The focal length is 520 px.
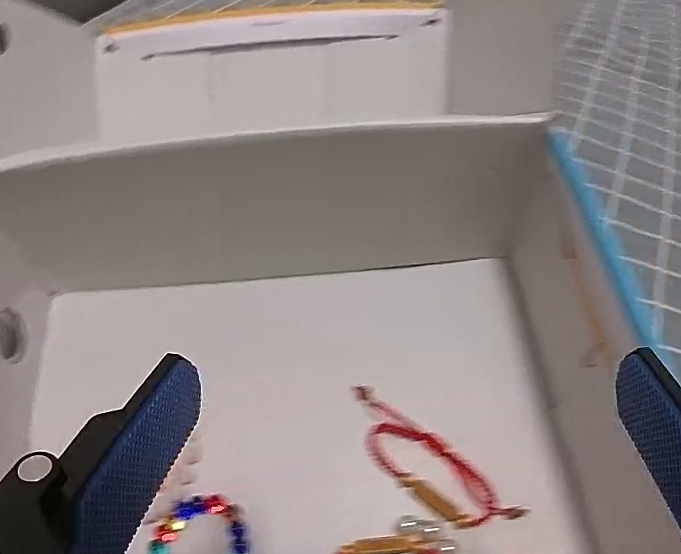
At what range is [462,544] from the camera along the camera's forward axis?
9.45 inches

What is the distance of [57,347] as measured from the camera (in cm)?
31.0

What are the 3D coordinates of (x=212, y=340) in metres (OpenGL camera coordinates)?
(-0.079, -0.040, -0.312)

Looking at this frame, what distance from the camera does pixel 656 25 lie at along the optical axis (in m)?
0.637

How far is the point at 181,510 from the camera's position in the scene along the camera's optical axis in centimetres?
25.1

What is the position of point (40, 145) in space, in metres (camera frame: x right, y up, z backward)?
(-0.221, 0.087, -0.323)

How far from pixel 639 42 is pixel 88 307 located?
744mm

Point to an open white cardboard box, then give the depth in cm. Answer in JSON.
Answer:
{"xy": [276, 188], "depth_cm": 27.1}

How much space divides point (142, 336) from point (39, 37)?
0.236 metres

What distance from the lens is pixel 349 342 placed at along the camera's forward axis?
310 millimetres

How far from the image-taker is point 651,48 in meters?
0.585

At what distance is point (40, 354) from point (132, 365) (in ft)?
0.233

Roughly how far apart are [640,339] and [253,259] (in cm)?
22.3

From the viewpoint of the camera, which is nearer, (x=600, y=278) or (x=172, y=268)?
(x=600, y=278)

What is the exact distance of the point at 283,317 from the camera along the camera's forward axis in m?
0.320

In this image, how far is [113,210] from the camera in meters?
0.271

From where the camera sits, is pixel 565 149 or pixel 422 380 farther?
pixel 422 380

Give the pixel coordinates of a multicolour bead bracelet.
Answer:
(197, 551)
